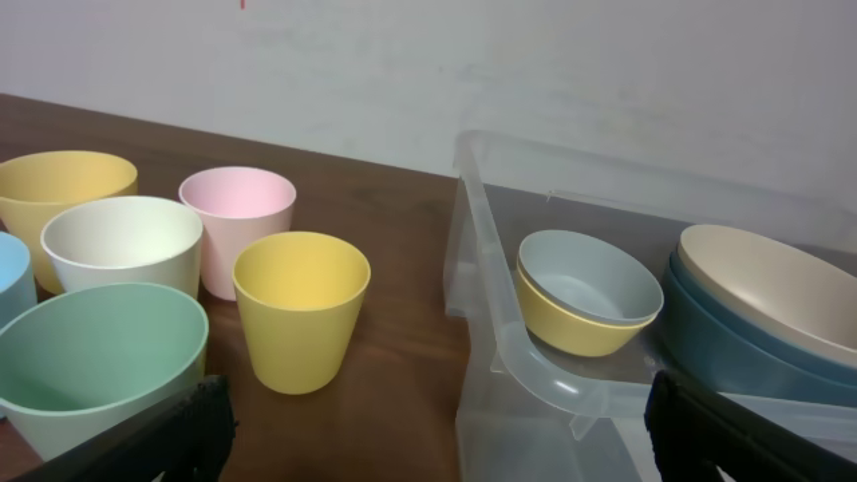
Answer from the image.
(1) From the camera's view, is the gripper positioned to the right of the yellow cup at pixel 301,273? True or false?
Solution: true
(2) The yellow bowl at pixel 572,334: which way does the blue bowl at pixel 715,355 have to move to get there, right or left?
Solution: left
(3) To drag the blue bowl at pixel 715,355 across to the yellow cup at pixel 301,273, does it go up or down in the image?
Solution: up
